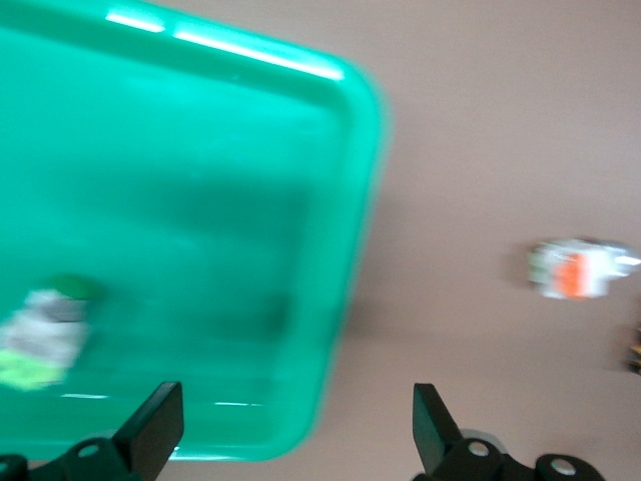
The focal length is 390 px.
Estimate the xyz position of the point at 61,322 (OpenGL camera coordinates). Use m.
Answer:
(-0.156, -0.046, -0.228)

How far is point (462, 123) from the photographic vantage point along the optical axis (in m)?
0.258

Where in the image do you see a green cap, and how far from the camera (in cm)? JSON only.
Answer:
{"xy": [76, 287], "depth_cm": 24.0}

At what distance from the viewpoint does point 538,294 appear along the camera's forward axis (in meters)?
0.312

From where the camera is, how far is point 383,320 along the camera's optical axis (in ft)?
0.951

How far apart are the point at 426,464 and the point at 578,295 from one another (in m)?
0.221

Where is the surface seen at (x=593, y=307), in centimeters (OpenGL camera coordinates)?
(23.0, -5.3, -32.7)

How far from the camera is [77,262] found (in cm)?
23.6

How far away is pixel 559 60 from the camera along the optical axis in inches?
10.16

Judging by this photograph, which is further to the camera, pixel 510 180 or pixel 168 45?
pixel 510 180

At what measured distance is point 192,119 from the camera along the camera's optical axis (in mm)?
225

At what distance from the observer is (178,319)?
258 millimetres

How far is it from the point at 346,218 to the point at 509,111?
0.138 metres

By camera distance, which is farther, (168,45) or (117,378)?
(117,378)

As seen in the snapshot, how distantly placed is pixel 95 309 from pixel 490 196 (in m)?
0.277

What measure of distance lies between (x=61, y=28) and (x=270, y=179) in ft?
0.422

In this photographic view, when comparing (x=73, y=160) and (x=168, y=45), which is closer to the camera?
(x=168, y=45)

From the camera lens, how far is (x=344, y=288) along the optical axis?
9.66 inches
